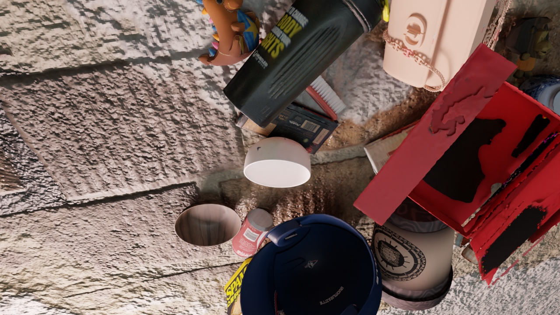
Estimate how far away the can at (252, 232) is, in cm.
76.5
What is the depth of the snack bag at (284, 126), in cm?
62.4
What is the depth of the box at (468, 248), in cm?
82.1
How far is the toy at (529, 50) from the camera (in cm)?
57.6
